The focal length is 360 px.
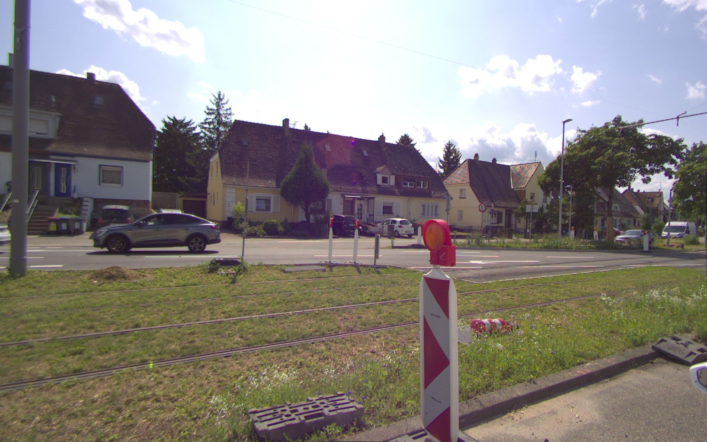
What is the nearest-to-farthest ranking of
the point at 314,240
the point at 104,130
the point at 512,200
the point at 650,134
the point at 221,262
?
the point at 221,262 → the point at 314,240 → the point at 104,130 → the point at 650,134 → the point at 512,200

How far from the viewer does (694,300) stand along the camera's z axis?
757cm

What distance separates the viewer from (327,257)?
39.9 feet

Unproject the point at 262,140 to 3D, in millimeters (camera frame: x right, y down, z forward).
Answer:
(-8476, -7173, 32729)

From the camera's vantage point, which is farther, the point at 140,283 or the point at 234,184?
the point at 234,184

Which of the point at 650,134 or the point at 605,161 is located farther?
the point at 650,134

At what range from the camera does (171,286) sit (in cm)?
791

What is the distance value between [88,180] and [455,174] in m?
38.0

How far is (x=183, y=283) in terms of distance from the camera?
8.40 metres

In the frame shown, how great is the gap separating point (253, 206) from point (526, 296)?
2477 cm

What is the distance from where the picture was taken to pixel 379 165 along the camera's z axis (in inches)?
1441

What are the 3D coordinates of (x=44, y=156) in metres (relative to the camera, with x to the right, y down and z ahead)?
(-19.45, -4.03, 22.63)

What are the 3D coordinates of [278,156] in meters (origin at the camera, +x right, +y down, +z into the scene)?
(-6.93, -5.77, 32.38)

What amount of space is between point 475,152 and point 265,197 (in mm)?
30416

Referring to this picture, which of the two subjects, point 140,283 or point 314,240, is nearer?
point 140,283

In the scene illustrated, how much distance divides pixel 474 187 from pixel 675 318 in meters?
39.8

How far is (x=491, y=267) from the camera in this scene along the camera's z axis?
43.1ft

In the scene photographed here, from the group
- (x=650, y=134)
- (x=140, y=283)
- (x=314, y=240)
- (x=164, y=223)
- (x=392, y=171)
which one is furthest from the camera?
(x=392, y=171)

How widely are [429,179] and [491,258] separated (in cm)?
2523

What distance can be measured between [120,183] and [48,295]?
2127cm

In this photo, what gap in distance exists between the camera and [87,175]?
79.1 feet

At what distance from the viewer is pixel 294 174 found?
28.2 m

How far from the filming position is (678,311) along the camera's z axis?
20.9ft
